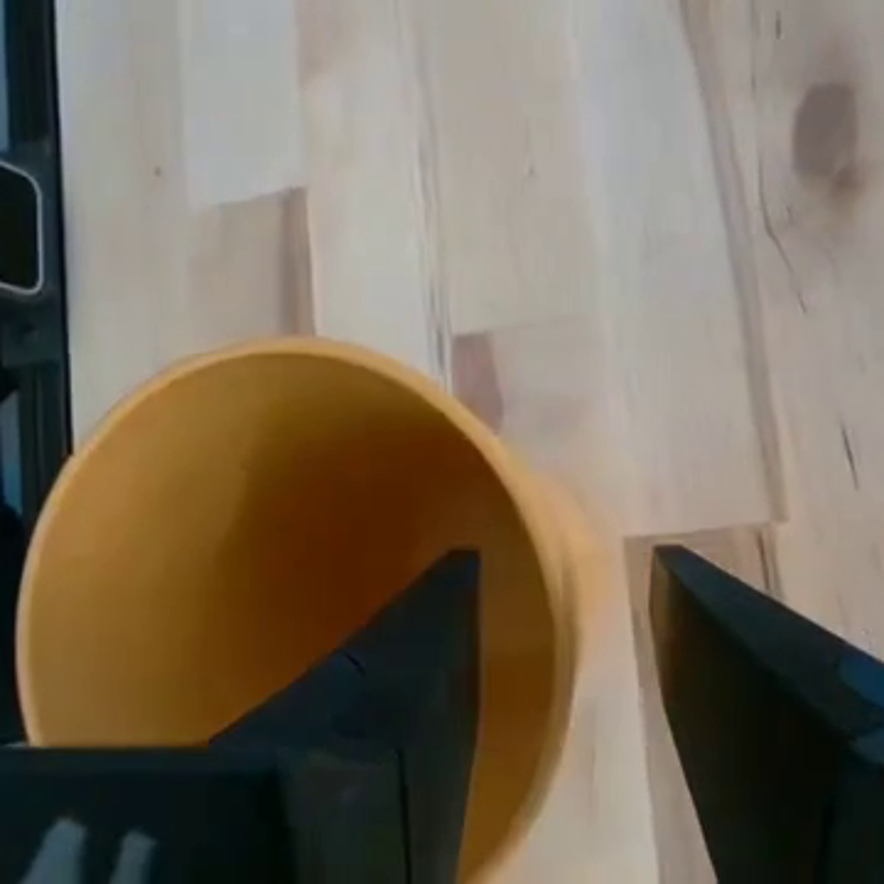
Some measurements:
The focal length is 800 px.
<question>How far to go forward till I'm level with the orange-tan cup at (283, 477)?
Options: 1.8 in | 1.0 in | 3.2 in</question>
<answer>1.8 in</answer>
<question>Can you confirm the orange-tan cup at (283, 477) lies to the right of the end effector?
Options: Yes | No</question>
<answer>No</answer>
